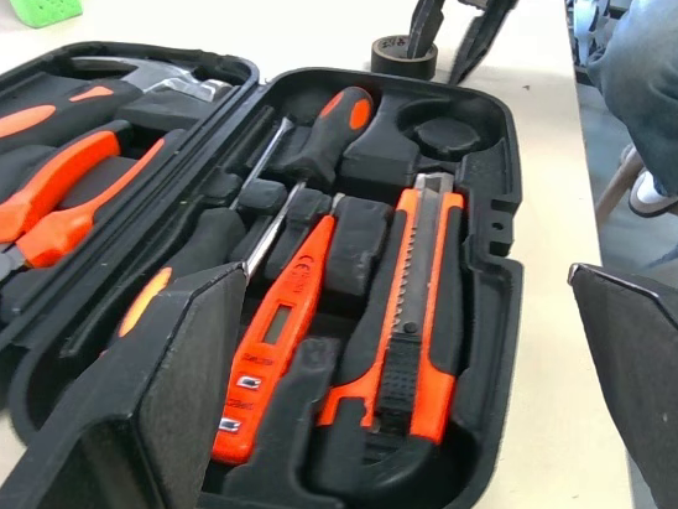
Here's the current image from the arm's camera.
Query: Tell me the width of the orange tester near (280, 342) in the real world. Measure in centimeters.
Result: approx. 1.9cm
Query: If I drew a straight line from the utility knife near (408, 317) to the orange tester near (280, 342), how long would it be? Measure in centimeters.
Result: approx. 4.5cm
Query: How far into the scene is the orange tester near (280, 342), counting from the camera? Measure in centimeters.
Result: approx. 16.4cm
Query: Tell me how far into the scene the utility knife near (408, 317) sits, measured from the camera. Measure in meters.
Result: approx. 0.171m
